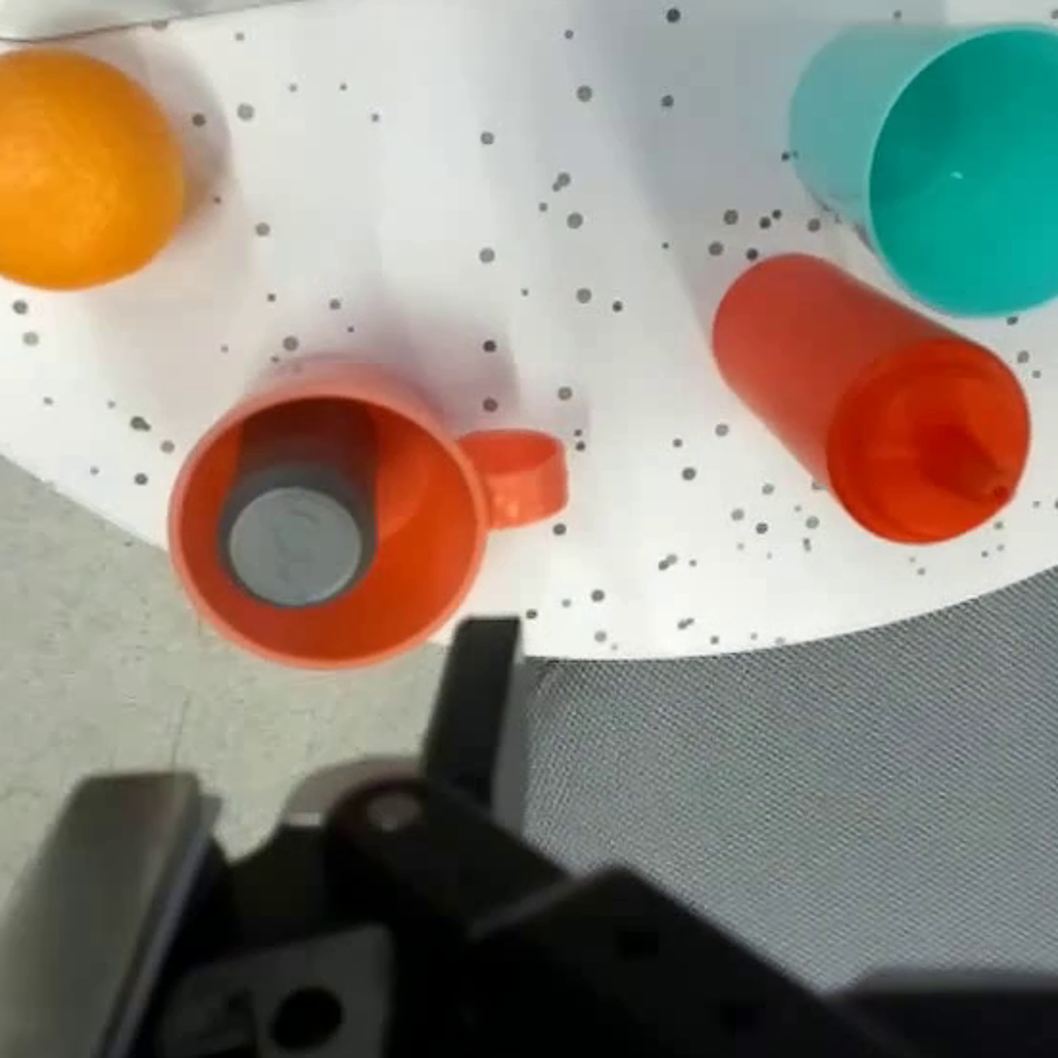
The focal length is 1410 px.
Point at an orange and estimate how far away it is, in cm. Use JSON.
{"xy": [54, 152], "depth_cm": 23.1}
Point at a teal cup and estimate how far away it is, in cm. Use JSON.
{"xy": [968, 148], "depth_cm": 25.7}
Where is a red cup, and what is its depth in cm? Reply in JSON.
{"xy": [891, 402], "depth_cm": 22.2}
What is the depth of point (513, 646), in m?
0.144
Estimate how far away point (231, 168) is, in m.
0.270
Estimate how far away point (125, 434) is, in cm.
28.8
